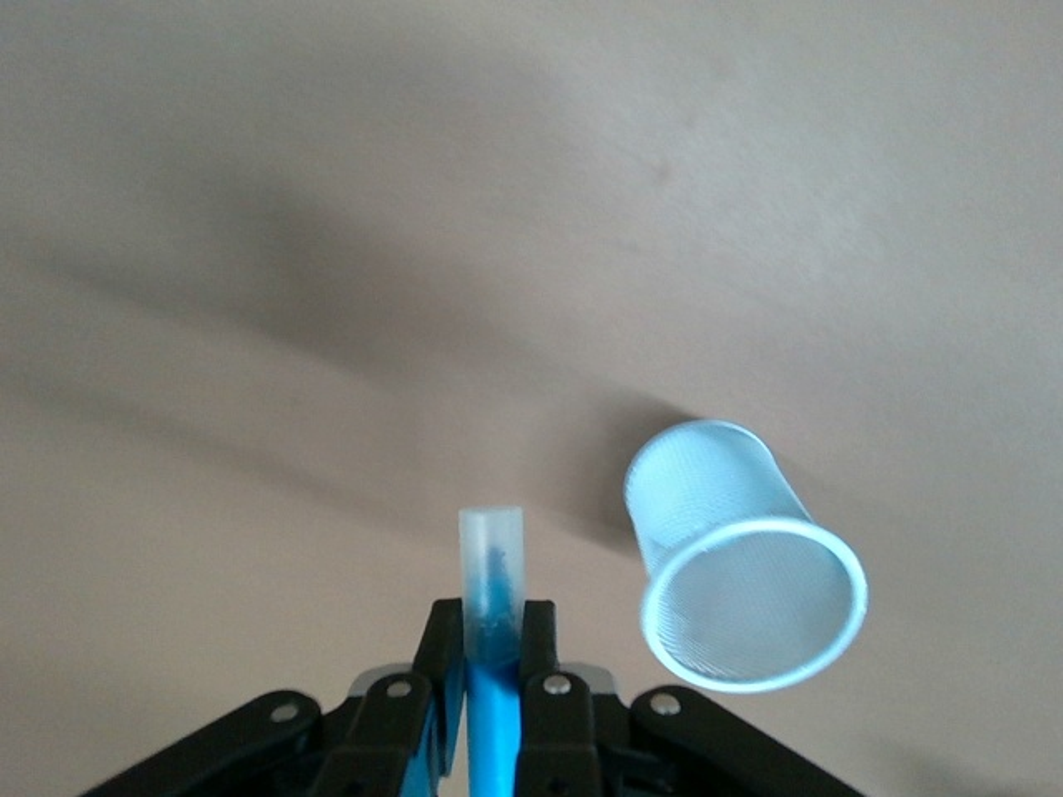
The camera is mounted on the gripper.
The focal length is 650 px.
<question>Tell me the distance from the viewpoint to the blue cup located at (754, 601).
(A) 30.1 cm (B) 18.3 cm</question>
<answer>A</answer>
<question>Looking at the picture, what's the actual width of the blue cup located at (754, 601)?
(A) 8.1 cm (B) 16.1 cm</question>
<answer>A</answer>
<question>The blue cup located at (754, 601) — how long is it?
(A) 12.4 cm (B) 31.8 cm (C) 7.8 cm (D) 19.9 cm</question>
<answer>A</answer>
